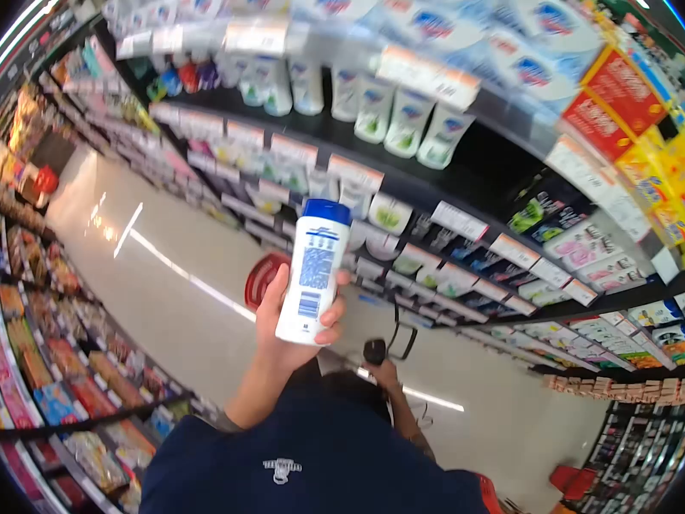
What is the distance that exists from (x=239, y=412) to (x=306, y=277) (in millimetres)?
256

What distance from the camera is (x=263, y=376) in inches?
12.17

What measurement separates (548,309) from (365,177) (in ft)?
2.142

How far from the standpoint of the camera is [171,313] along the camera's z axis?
7.639 feet

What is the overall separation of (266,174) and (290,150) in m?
0.207

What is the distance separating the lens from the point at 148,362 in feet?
4.873

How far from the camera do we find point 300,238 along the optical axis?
27.4cm

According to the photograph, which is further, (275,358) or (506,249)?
(506,249)

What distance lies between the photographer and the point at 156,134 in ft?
2.253

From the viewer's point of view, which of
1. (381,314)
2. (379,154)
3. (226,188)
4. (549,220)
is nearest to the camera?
(549,220)

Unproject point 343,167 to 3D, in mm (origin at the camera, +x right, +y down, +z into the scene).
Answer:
(2, -150, 428)

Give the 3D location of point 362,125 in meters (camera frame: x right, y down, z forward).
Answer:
(0.033, -0.222, 0.403)

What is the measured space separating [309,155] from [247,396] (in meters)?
0.403

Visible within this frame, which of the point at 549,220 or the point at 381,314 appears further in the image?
the point at 381,314

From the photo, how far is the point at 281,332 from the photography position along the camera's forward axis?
0.858 feet

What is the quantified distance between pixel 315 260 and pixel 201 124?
0.486 meters

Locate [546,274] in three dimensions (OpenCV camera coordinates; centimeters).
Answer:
(38.7, 3.6, 38.9)

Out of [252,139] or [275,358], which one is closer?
[275,358]

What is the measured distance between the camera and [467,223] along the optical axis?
404mm

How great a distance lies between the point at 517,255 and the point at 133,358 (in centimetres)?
231.0

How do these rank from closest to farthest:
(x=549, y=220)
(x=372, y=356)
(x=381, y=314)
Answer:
(x=549, y=220), (x=372, y=356), (x=381, y=314)

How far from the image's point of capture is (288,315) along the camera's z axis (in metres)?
0.261

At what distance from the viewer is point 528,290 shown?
555 millimetres
